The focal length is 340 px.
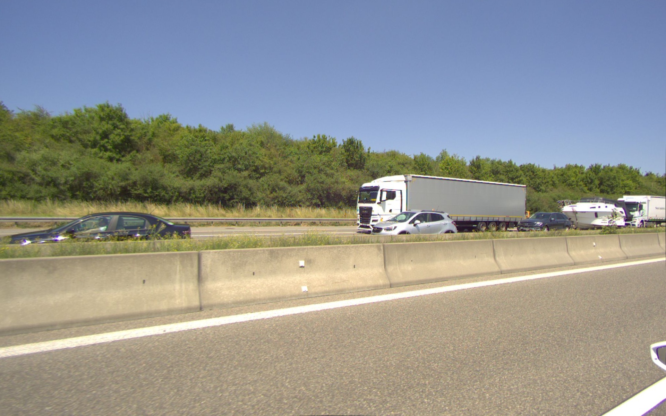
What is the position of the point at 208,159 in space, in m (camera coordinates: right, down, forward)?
(-13.91, -5.38, 37.44)

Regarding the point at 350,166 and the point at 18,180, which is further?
the point at 350,166

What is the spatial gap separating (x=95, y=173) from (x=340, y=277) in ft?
107

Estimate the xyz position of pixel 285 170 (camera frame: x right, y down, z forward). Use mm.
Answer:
(-5956, -4636, 40562)

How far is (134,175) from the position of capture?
103 ft

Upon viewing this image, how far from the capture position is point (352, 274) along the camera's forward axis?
647cm

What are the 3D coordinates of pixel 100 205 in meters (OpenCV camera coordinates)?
(-20.56, -0.45, 29.80)

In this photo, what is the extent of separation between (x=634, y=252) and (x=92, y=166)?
36.8 meters

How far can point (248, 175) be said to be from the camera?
37518 millimetres

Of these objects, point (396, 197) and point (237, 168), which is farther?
point (237, 168)

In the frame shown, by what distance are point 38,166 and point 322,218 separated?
24.7 metres

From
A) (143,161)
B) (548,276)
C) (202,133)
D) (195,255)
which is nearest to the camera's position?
(195,255)

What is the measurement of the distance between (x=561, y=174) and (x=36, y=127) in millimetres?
90830

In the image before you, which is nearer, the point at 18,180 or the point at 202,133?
the point at 18,180

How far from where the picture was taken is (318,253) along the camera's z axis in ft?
20.2

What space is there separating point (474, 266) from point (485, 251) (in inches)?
30.0

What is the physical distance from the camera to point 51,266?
4.23 meters

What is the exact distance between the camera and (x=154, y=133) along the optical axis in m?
40.7

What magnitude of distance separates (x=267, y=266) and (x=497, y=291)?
4.21 meters

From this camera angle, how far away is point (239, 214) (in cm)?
2910

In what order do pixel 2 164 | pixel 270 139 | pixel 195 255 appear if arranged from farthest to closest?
pixel 270 139 → pixel 2 164 → pixel 195 255

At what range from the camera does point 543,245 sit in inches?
387

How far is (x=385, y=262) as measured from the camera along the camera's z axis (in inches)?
272
